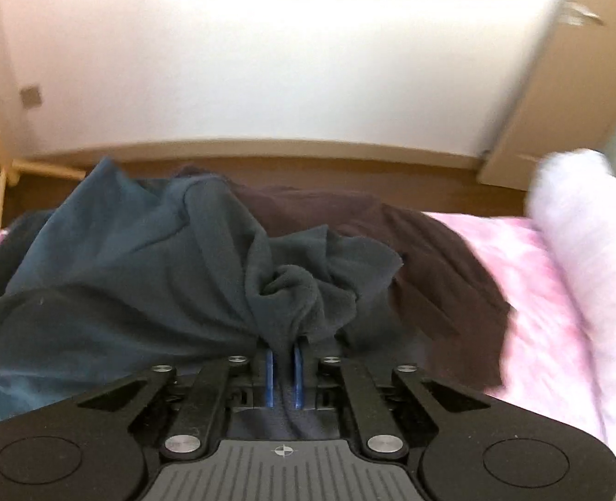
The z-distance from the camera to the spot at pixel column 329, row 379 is 9 cm.
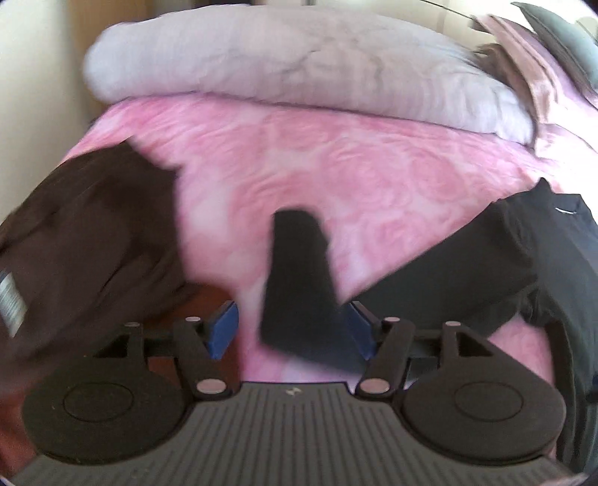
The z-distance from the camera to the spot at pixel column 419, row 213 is 29 cm.
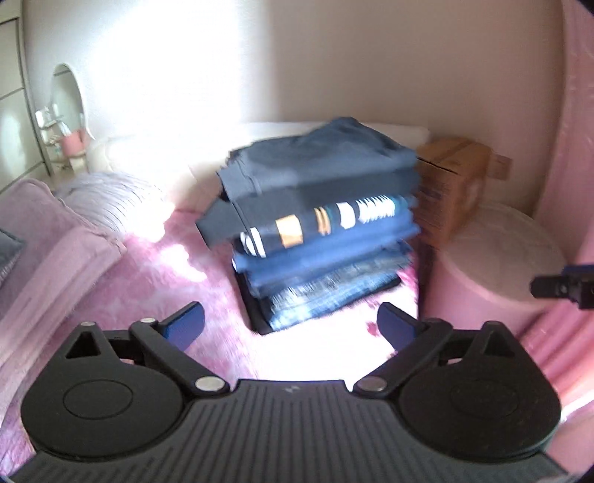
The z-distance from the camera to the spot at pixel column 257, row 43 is 66 cm.
